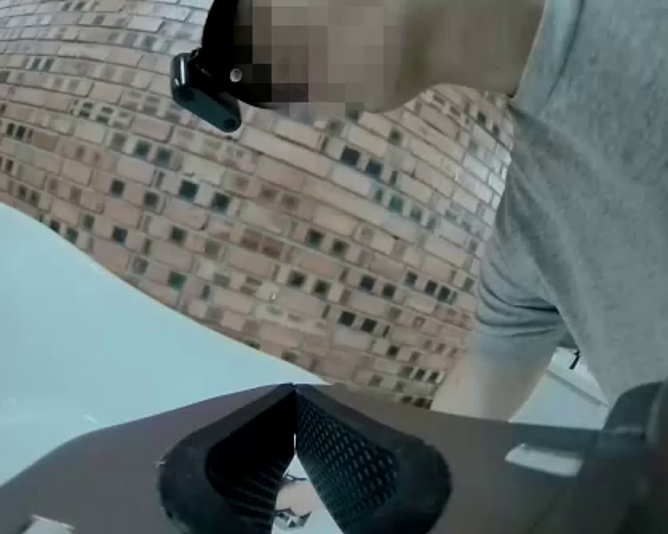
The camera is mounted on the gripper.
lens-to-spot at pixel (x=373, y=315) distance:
0.726 m
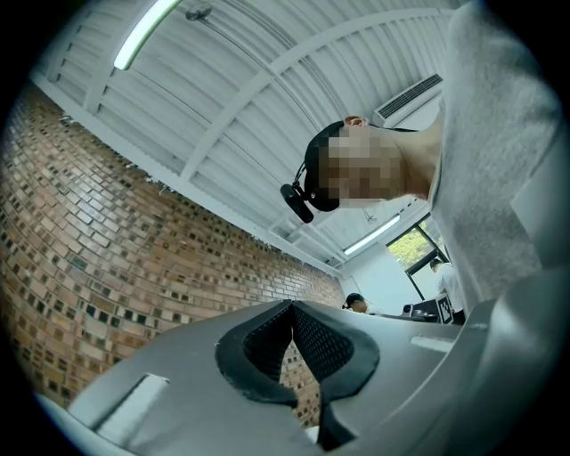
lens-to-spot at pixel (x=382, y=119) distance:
1.027 m
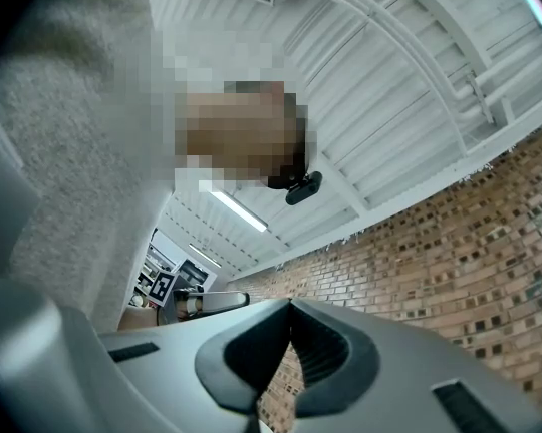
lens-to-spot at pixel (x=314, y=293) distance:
1.302 m
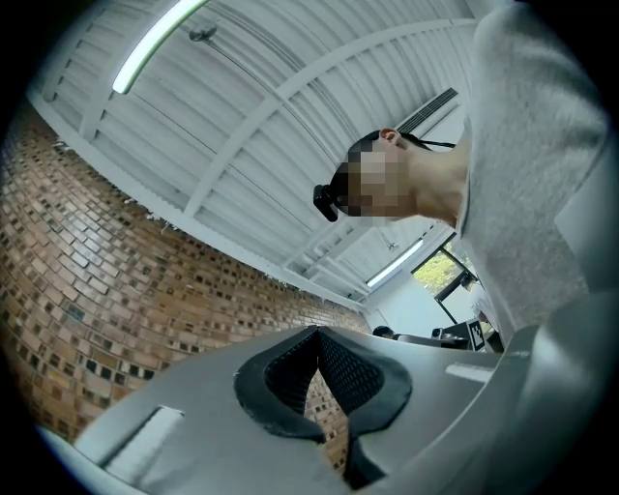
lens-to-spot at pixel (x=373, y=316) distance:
2.751 m
